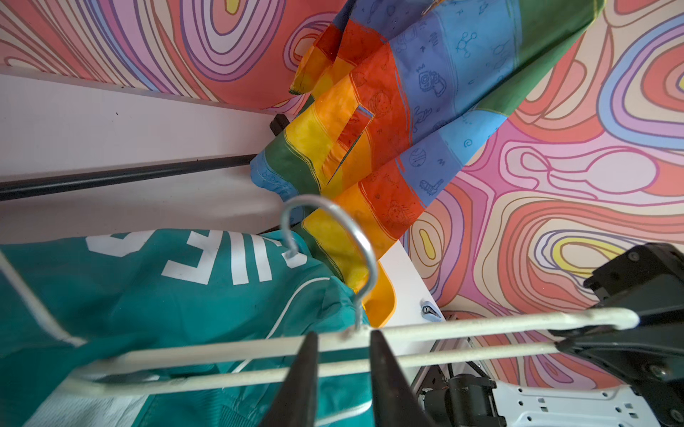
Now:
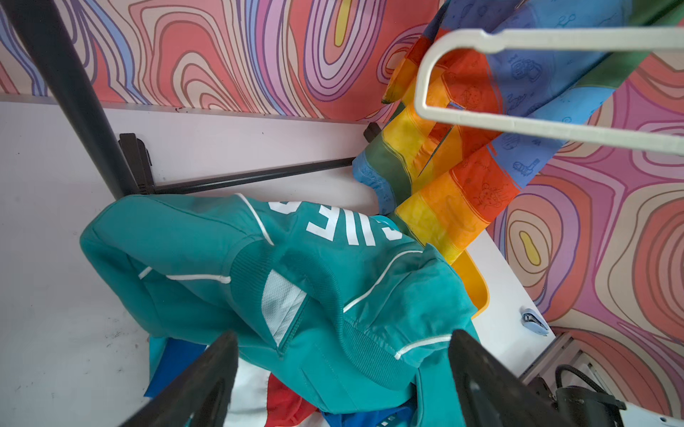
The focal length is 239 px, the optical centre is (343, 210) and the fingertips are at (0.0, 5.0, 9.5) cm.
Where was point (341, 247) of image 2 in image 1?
[220, 292]
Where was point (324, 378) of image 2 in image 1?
out of view
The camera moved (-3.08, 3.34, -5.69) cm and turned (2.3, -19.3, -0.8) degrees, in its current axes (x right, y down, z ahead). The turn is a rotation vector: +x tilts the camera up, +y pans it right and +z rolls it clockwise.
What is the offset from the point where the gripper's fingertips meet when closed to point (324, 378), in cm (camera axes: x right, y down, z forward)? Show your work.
Same point in image 1: out of view, so can't triangulate
Depth by eye: about 23.2 cm
Right of the camera: about -1.9 cm
Down from the camera: about 15.3 cm
From the fingertips = (right, down, depth) - fingertips = (-1.9, 15.3, 23.2) - (0.0, 5.0, 9.5) = (-1.9, 10.3, 13.7) cm
Between the fingers? no
